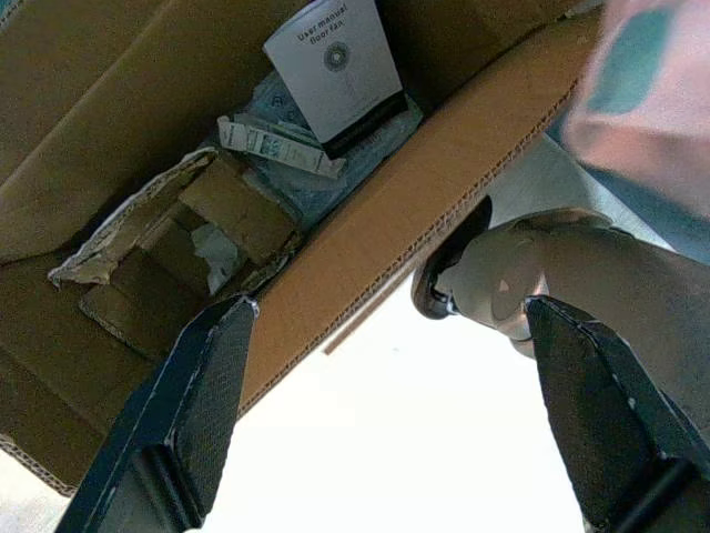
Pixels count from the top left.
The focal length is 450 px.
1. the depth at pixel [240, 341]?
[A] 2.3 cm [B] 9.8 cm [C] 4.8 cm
[B] 9.8 cm
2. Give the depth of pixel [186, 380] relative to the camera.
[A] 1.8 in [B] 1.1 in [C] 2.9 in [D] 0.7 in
[C] 2.9 in
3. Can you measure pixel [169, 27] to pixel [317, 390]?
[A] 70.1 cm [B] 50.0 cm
[B] 50.0 cm
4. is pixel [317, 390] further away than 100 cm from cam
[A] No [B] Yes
[A] No
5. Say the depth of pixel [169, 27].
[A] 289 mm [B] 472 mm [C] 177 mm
[A] 289 mm
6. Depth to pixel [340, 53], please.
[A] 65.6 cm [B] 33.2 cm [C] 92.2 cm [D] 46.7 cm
[D] 46.7 cm
